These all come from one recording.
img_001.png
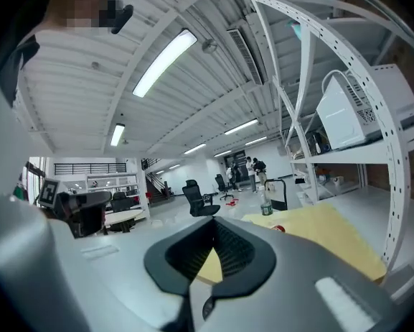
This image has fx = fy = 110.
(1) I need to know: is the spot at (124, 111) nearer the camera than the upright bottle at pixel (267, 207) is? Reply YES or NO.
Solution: NO
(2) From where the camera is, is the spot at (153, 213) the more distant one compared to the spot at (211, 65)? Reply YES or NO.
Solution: YES
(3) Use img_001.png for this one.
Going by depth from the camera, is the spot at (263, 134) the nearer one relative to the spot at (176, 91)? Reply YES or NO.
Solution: NO
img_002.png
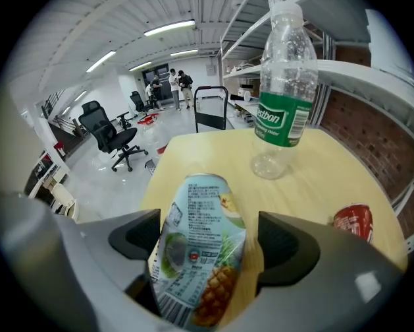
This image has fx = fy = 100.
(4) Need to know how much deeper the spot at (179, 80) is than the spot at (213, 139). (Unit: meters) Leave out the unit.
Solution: 2.66
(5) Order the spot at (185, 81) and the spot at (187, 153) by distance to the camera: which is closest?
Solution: spot at (187, 153)
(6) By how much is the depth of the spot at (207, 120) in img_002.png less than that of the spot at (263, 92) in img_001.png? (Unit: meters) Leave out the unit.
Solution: 1.15
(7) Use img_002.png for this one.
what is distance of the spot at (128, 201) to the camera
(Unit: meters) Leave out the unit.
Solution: 0.93
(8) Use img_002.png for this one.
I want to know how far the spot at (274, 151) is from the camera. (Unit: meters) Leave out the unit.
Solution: 0.12
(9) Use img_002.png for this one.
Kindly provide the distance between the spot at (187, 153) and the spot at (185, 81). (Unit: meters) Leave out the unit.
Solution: 4.14
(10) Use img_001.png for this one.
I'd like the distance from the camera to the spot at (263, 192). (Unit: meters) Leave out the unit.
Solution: 0.55
